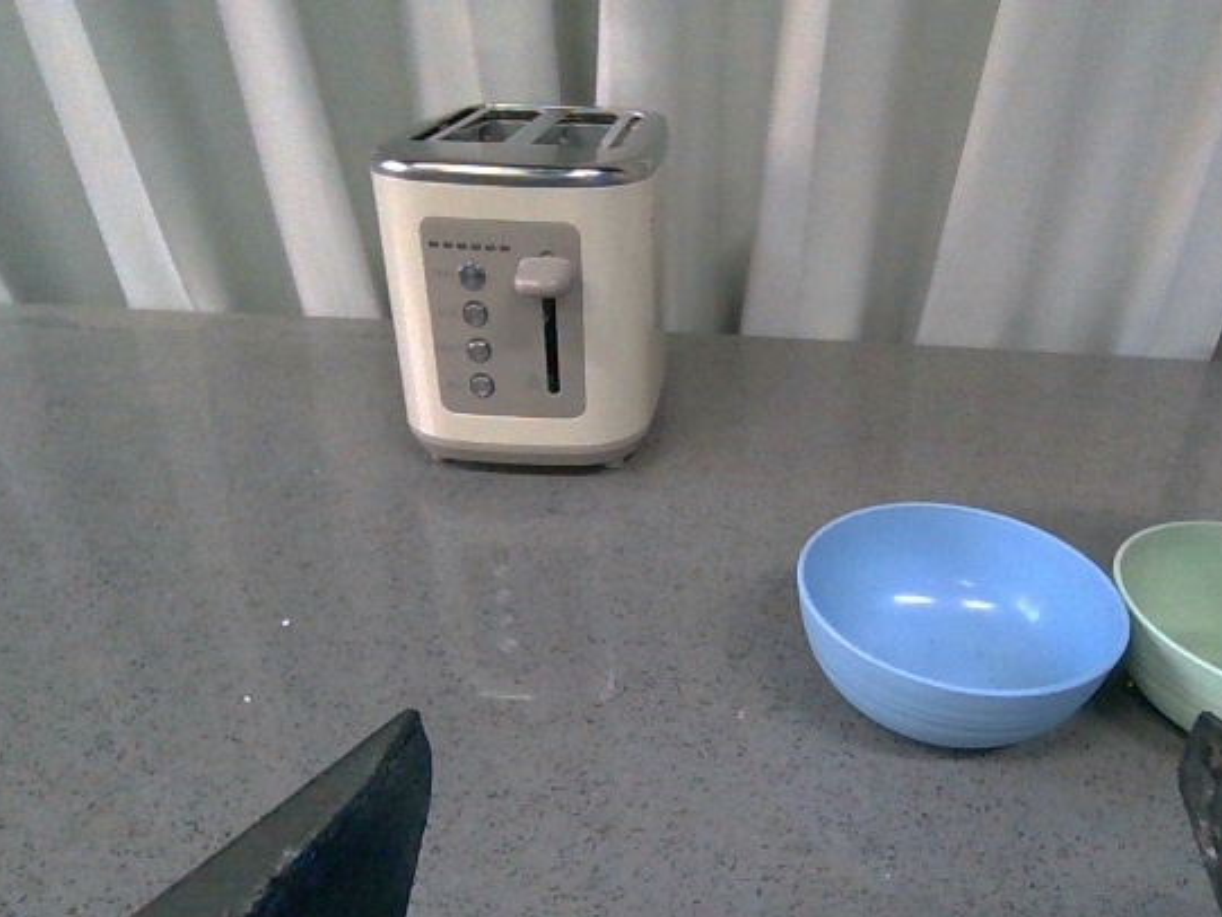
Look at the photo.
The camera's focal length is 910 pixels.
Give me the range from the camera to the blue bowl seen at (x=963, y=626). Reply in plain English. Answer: The blue bowl seen at (x=963, y=626) appears at a camera distance of 16.2 in.
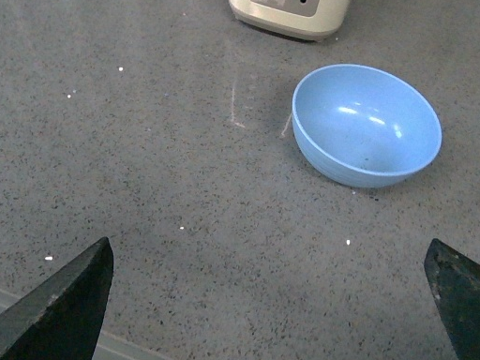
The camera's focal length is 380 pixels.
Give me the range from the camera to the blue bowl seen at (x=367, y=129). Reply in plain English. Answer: The blue bowl seen at (x=367, y=129) appears at a camera distance of 14.9 in.
